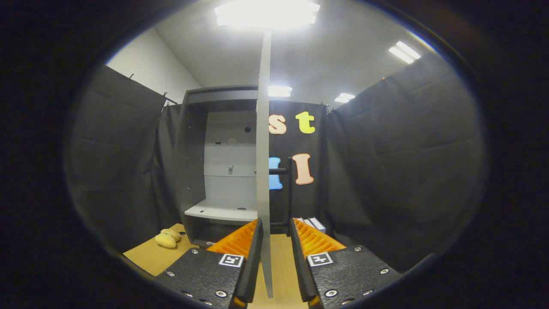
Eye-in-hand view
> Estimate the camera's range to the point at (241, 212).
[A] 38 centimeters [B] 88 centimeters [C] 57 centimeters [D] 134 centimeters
C
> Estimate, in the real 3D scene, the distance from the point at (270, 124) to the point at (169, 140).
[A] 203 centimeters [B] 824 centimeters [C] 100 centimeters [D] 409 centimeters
C
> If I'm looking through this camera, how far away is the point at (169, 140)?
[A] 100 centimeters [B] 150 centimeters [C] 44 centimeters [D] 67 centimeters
A
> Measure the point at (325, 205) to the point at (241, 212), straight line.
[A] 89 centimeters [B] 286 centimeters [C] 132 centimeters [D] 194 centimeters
A
